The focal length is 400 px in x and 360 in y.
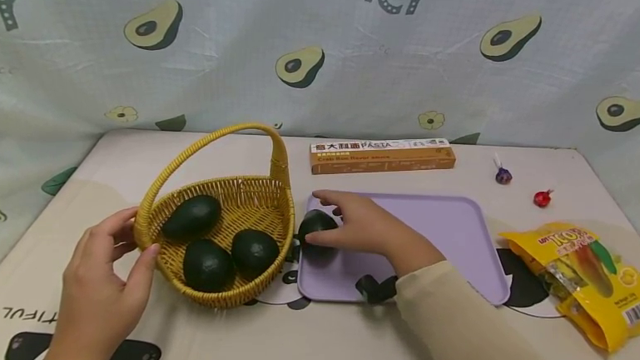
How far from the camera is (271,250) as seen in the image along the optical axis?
22.15 inches

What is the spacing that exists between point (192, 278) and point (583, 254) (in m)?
0.538

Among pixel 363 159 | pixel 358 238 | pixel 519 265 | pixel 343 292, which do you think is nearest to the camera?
pixel 358 238

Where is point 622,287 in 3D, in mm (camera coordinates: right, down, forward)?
(406, 160, 536)

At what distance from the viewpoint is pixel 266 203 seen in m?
0.672

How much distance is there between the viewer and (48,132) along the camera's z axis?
637 millimetres

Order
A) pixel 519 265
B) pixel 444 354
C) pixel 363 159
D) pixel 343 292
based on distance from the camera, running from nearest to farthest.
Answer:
pixel 444 354 < pixel 343 292 < pixel 519 265 < pixel 363 159

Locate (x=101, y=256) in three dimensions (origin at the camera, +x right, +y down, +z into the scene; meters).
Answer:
(-0.207, 0.080, 0.395)

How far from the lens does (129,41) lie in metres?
0.620

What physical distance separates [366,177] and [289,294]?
0.267 m

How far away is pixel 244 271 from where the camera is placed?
56.0 centimetres

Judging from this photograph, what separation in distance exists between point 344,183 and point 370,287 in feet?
0.842

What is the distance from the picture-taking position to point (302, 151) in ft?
2.706

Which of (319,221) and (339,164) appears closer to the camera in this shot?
(319,221)

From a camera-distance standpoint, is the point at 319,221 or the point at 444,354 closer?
the point at 444,354

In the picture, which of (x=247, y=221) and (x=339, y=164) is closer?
(x=247, y=221)

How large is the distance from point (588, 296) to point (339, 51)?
1.803 feet

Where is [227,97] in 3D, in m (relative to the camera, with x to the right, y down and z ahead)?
(-0.180, -0.178, 0.772)

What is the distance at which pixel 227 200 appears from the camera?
0.664 meters

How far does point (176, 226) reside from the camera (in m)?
0.597

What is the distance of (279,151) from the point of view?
577mm

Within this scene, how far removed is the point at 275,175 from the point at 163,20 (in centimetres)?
31.8

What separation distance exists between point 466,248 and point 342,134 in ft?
1.181
